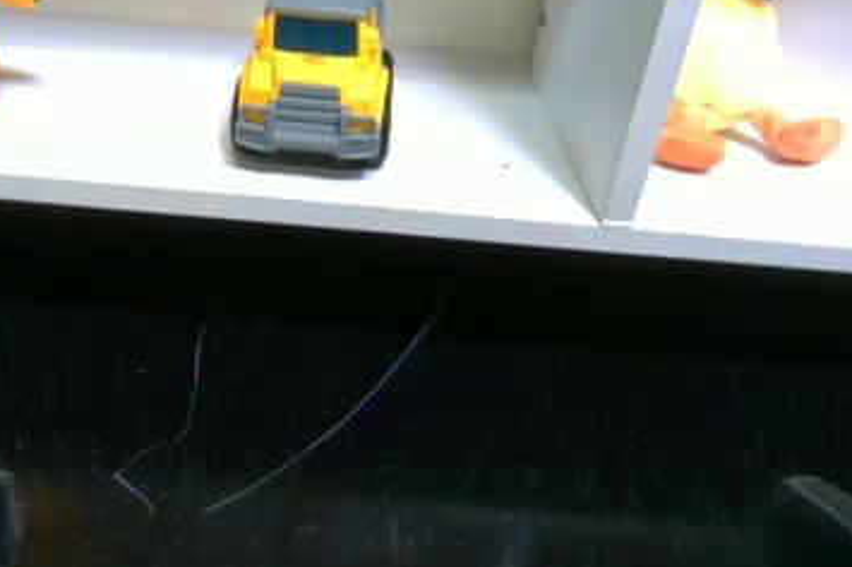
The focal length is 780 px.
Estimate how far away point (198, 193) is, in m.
0.294
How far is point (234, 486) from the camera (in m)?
0.298
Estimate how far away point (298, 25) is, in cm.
30.2
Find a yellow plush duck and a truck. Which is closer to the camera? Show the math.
Yellow plush duck: at (735, 61), depth ≈ 33.8 cm
Truck: at (315, 82), depth ≈ 29.1 cm
Comparison: 29.1 < 33.8
Answer: truck
